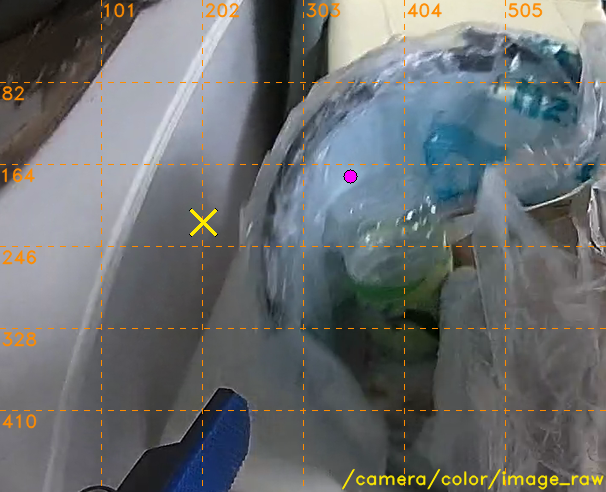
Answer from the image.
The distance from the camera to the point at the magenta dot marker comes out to 27 centimeters.
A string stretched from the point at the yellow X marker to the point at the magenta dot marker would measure 34 centimeters.
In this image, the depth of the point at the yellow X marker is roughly 58 centimeters.
